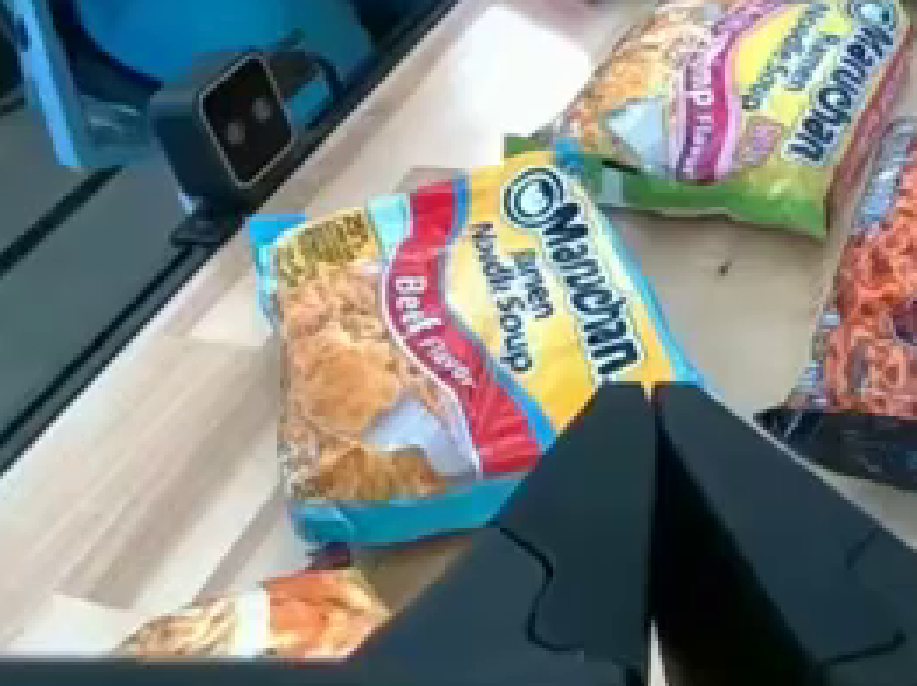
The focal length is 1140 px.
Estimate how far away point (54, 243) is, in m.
2.177
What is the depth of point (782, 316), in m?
0.338
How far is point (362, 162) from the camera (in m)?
0.470
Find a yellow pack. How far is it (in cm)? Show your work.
Location: (463, 309)
Endpoints: (285, 391), (653, 304)
Size in the image = sqrt((653 - 285)**2 + (391 - 304)**2) = 378 px
Actual size ~ 10.1 cm
Depth = focal length * actual size / size in the image = 1140 * 10.1 / 378 = 30.5 cm
